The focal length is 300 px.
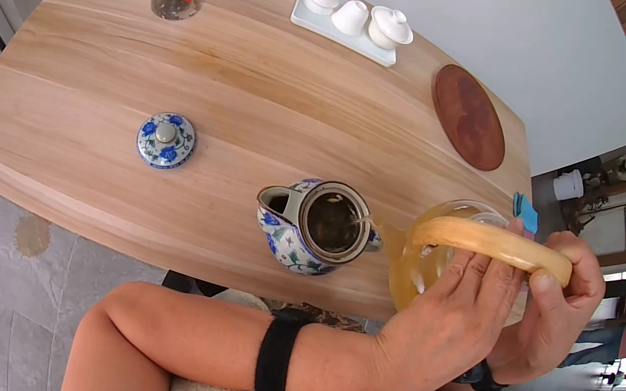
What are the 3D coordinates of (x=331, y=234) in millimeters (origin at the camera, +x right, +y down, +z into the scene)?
(21, 42, 320)

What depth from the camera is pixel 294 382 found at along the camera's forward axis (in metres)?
0.16

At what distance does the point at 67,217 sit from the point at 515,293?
0.44 metres

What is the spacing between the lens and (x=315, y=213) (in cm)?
32.5

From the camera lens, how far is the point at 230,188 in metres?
0.35

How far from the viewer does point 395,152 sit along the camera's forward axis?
469 millimetres

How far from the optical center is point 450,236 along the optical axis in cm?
17.0

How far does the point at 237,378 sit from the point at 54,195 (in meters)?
0.29

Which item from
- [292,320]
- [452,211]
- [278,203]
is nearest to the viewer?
[292,320]

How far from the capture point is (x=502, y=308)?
0.539 ft

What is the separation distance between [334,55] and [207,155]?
0.914ft

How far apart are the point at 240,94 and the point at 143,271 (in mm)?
791

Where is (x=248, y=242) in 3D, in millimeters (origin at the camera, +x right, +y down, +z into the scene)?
(-76, 57, 346)

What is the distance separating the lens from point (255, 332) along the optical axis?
0.18 metres

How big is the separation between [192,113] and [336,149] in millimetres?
206

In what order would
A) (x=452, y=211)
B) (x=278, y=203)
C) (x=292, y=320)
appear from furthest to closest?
(x=278, y=203)
(x=452, y=211)
(x=292, y=320)

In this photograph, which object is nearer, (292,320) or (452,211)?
(292,320)

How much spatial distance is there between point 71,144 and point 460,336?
428 mm

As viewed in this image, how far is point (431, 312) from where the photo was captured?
16.8 centimetres

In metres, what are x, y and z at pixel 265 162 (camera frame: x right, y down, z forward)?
(-0.060, -0.042, 0.375)

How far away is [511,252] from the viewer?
149 millimetres
